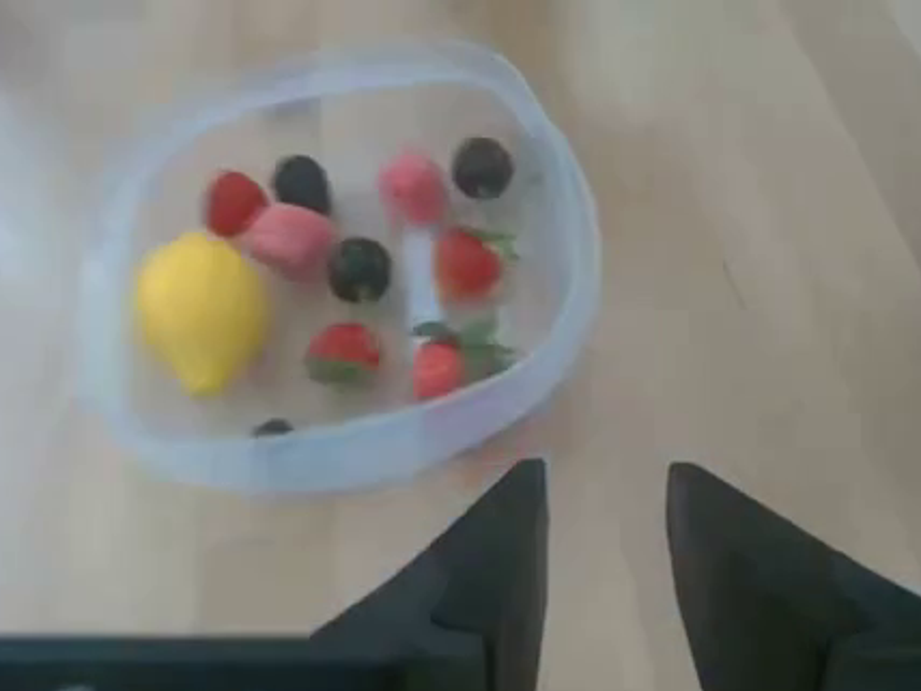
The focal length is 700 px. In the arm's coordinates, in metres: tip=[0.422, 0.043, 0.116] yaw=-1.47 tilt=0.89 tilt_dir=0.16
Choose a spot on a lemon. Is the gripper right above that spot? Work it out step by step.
Lemon: at (199, 289)
Spot straight below the gripper: (614, 653)
Error right in the picture ~ -0.137 m
Error up in the picture ~ 0.109 m
Picture right, in the arm's axes = (cos(yaw), sin(yaw)) = (cos(-1.47), sin(-1.47)) = (0.101, -0.995)
Picture up, in the arm's axes = (-sin(yaw), cos(yaw)) = (0.995, 0.101)
Move = error right * picture right + error up * picture up = -0.137 * (0.101, -0.995) + 0.109 * (0.995, 0.101) = (0.095, 0.147) m
Goal = tip + move = (0.422, 0.043) + (0.095, 0.147) = (0.517, 0.190) m
Distance to move = sqrt(0.095**2 + 0.147**2) = 0.175 m
Lined up (within 0.02 m)? 0.175 >= 0.02, so no
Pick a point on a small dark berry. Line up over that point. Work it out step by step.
Small dark berry: at (480, 168)
Spot straight below the gripper: (614, 653)
Error right in the picture ~ -0.046 m
Error up in the picture ~ 0.179 m
Picture right, in the arm's axes = (cos(yaw), sin(yaw)) = (cos(-1.47), sin(-1.47)) = (0.101, -0.995)
Picture up, in the arm's axes = (-sin(yaw), cos(yaw)) = (0.995, 0.101)
Move = error right * picture right + error up * picture up = -0.046 * (0.101, -0.995) + 0.179 * (0.995, 0.101) = (0.173, 0.064) m
Goal = tip + move = (0.422, 0.043) + (0.173, 0.064) = (0.595, 0.107) m
Distance to move = sqrt(0.173**2 + 0.064**2) = 0.184 m
Lined up already (within 0.02 m)? 0.184 >= 0.02, so no
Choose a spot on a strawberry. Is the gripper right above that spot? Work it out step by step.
Strawberry: at (343, 358)
Spot straight below the gripper: (614, 653)
Error right in the picture ~ -0.091 m
Error up in the picture ~ 0.093 m
Picture right, in the arm's axes = (cos(yaw), sin(yaw)) = (cos(-1.47), sin(-1.47)) = (0.101, -0.995)
Picture up, in the arm's axes = (-sin(yaw), cos(yaw)) = (0.995, 0.101)
Move = error right * picture right + error up * picture up = -0.091 * (0.101, -0.995) + 0.093 * (0.995, 0.101) = (0.083, 0.100) m
Goal = tip + move = (0.422, 0.043) + (0.083, 0.100) = (0.505, 0.143) m
Distance to move = sqrt(0.083**2 + 0.100**2) = 0.130 m
Lined up (within 0.02 m)? 0.130 >= 0.02, so no
